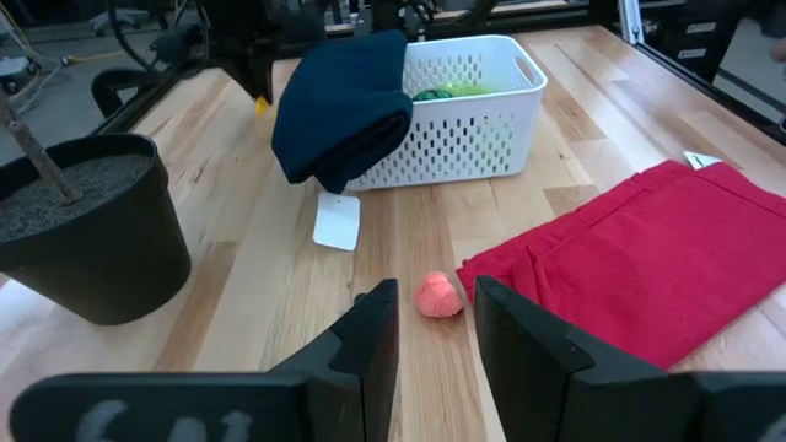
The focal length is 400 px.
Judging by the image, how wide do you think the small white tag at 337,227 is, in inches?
roughly 1.4 in
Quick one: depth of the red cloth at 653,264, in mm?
Approximately 266 mm.
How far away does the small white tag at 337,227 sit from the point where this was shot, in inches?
The camera is 12.7 in from the small white tag at 337,227.
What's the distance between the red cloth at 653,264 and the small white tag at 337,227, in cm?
Close to 23.0 cm.
